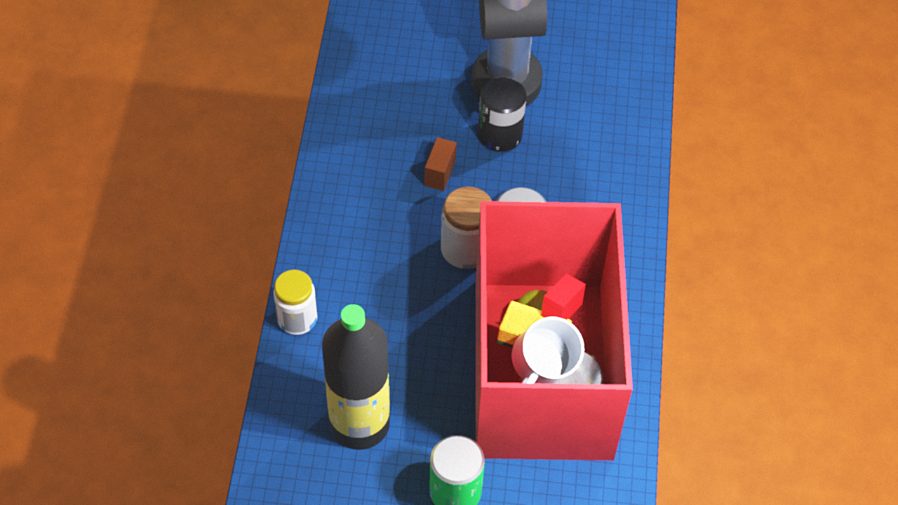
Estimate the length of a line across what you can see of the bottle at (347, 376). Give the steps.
Actual span ≈ 8.5 cm
Edge pixels: (325, 377), (388, 376)
Apparent span = √((388 − 325)² + (377 − 376)²) = 63 px
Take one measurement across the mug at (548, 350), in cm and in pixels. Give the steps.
Actual span ≈ 10.1 cm
Edge pixels: (515, 370), (579, 332)
Apparent span = √((579 − 515)² + (370 − 332)²) = 74 px
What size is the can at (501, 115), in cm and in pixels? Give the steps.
Actual span ≈ 12.4 cm
Edge pixels: (499, 151), (504, 77)
Apparent span = √((504 − 499)² + (151 − 77)²) = 74 px
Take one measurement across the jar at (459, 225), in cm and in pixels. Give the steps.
Actual span ≈ 5.9 cm
Edge pixels: (441, 221), (478, 230)
Apparent span = √((478 − 441)² + (230 − 221)²) = 38 px
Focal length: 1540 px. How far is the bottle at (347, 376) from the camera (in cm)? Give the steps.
Distance = focal length × actual span ÷ apparent span = 1540 × 8.5 ÷ 63 = 207.8 cm
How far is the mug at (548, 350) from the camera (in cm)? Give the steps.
Distance = focal length × actual span ÷ apparent span = 1540 × 10.1 ÷ 74 = 210.2 cm
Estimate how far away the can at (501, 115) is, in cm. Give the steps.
Distance = focal length × actual span ÷ apparent span = 1540 × 12.4 ÷ 74 = 258.1 cm
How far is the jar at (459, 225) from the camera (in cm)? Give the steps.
Distance = focal length × actual span ÷ apparent span = 1540 × 5.9 ÷ 38 = 239.1 cm
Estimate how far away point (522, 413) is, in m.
2.098
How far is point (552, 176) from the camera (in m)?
2.494
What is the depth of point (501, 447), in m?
2.189
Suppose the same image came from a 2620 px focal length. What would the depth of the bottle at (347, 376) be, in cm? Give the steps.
Distance = focal length × actual span ÷ apparent span = 2620 × 8.5 ÷ 63 = 353.5 cm
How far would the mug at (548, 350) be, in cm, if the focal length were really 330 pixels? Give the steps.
Distance = focal length × actual span ÷ apparent span = 330 × 10.1 ÷ 74 = 45.0 cm
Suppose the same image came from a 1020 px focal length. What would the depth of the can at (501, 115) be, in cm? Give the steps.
Distance = focal length × actual span ÷ apparent span = 1020 × 12.4 ÷ 74 = 170.9 cm
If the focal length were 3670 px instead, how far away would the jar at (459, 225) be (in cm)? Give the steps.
Distance = focal length × actual span ÷ apparent span = 3670 × 5.9 ÷ 38 = 569.8 cm
